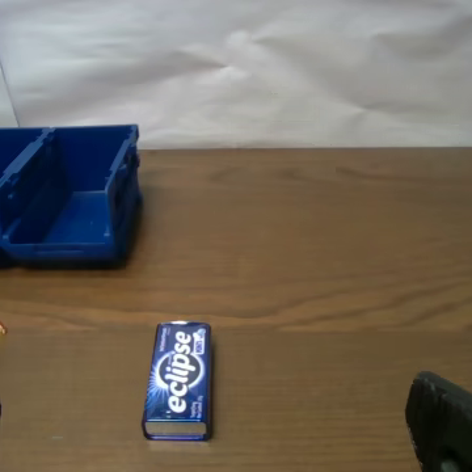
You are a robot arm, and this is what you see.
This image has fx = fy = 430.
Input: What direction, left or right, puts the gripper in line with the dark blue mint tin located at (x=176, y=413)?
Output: left
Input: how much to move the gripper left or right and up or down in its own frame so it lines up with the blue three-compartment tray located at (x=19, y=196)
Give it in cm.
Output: left 17.6, down 7.5
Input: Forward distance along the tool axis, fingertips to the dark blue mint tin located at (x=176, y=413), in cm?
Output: 9.8
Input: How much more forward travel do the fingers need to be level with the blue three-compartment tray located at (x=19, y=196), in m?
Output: 0.283
